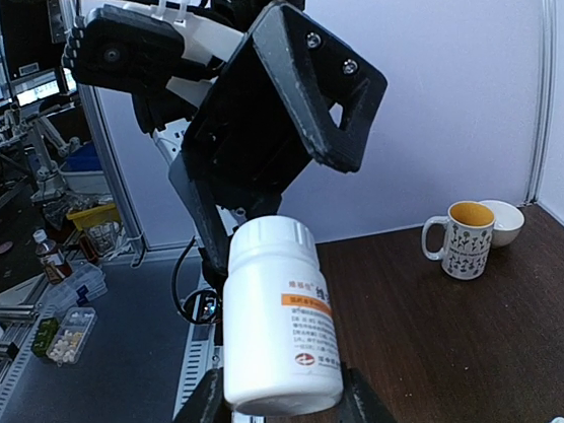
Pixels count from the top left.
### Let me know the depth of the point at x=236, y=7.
7.9 inches

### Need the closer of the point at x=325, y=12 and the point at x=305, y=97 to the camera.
the point at x=305, y=97

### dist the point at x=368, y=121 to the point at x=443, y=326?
18.5 inches

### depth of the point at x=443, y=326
19.0 inches

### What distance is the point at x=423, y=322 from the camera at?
19.7 inches

